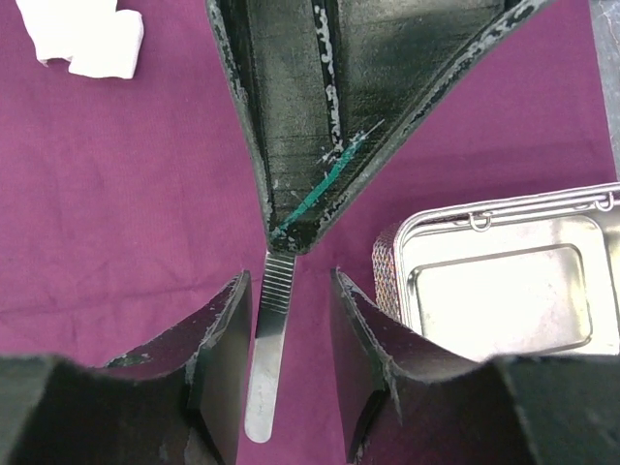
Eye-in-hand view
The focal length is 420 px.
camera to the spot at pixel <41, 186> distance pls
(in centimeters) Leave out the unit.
29.7
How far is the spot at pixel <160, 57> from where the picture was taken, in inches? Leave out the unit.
12.7
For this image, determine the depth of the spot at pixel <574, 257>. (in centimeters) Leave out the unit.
39.1
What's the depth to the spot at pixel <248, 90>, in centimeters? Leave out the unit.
9.9
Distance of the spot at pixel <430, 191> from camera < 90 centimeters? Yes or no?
yes
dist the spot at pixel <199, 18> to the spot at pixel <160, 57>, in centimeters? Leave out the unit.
4.5
